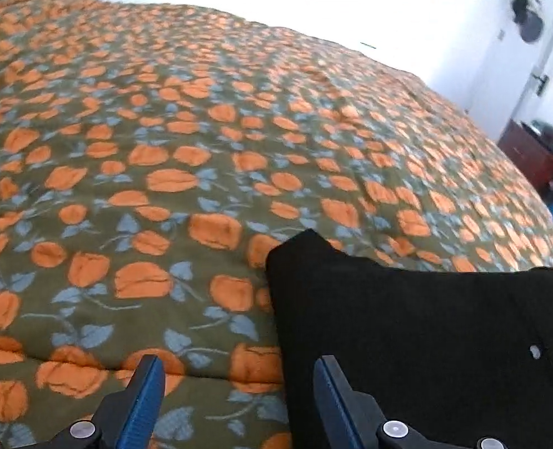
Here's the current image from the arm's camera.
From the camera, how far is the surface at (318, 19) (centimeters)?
203.0 centimeters.
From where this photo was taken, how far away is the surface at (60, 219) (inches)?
10.5 inches.
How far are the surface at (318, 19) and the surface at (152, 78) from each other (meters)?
1.900 meters.
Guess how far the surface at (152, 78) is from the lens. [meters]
0.587 meters.
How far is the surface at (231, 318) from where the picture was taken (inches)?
9.5 inches.
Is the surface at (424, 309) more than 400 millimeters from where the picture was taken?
No.
